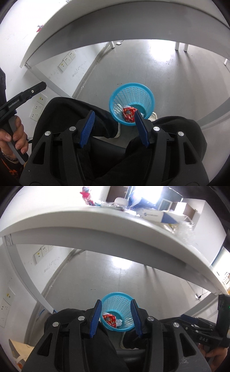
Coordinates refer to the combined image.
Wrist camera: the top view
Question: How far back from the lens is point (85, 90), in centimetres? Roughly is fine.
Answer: I'd estimate 99 centimetres.

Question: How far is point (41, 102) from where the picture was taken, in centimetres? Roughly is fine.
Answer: Maybe 56 centimetres.

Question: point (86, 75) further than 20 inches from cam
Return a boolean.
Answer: true

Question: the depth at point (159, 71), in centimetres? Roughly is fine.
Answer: Its depth is about 83 centimetres.

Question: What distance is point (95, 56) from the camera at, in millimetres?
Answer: Close to 1178 millimetres.

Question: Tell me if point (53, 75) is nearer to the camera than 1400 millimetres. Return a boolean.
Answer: true

